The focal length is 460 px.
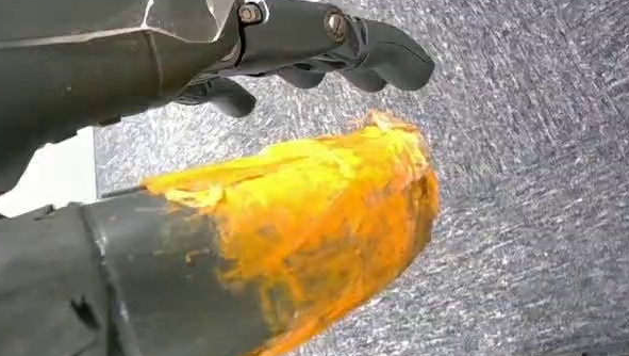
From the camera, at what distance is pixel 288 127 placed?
0.85 metres

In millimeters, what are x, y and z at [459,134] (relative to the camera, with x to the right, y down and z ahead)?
(197, -58, 626)

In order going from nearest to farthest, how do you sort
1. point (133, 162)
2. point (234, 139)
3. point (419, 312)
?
point (419, 312) < point (234, 139) < point (133, 162)

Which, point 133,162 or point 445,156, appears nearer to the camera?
point 445,156

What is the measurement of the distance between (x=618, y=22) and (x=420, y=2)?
269mm

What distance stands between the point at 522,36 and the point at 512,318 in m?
0.35

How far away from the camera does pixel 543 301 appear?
0.52 metres

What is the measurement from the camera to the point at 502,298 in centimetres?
55.5

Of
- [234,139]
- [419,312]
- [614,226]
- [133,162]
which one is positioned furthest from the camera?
[133,162]

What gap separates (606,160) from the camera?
19.81 inches

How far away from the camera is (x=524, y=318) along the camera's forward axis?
536mm

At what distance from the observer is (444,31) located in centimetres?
66.2

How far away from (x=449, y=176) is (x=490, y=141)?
2.75 inches

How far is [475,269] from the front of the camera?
22.99 inches

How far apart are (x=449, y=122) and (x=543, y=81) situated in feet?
0.41

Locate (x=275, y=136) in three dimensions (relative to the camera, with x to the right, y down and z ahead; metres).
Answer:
(-0.075, -0.077, 0.869)

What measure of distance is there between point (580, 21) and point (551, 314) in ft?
1.12

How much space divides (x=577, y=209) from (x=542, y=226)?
0.04 meters

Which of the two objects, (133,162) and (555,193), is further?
(133,162)

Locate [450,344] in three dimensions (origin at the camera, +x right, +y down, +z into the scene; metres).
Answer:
(0.179, 0.220, 0.591)

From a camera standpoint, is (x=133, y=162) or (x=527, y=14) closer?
(x=527, y=14)

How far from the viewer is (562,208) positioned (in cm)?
52.6

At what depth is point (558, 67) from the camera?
550mm
